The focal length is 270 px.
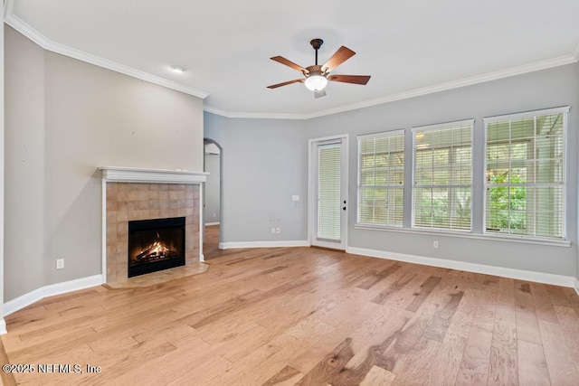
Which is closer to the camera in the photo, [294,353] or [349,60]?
[294,353]

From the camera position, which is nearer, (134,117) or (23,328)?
(23,328)

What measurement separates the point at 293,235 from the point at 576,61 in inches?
201

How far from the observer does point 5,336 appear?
2.30 m

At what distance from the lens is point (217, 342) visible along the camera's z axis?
222 cm

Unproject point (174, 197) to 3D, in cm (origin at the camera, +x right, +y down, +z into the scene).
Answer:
(-184, 7, 434)

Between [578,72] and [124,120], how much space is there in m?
6.00

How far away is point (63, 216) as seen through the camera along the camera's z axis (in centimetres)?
329

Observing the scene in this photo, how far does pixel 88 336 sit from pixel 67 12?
120 inches

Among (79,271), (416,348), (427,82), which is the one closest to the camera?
(416,348)

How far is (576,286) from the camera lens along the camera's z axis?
3.36 meters

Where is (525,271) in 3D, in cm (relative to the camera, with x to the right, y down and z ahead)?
(325, 109, 375)

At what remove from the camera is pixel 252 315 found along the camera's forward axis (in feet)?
8.91

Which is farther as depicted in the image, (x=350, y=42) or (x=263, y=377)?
(x=350, y=42)

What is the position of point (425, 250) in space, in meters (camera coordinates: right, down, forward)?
(2.28, 0.97, 4.55)

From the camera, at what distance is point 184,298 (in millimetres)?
3115

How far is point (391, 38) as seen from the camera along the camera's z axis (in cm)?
306

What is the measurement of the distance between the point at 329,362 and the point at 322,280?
5.87ft

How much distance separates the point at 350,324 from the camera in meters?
2.52

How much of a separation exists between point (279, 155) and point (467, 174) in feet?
11.6

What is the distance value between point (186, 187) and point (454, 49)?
4240mm

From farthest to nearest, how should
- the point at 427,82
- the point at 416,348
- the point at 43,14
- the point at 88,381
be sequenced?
the point at 427,82, the point at 43,14, the point at 416,348, the point at 88,381

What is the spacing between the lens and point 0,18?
7.55ft
